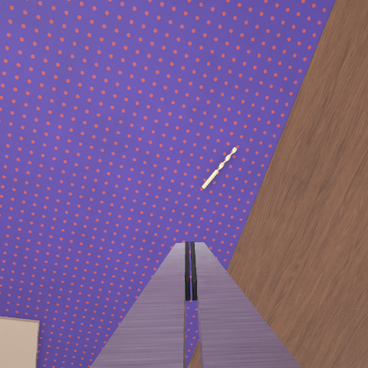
Which has the lower depth value, point (322, 260) or point (227, 61)?
point (227, 61)

Estimate the distance from the camera to point (284, 261).
about 126.9 cm

how far away is point (99, 251) from the camera in this shot
about 36.7 cm

So how far away from us is point (144, 251) in this picture?
about 37.0 cm

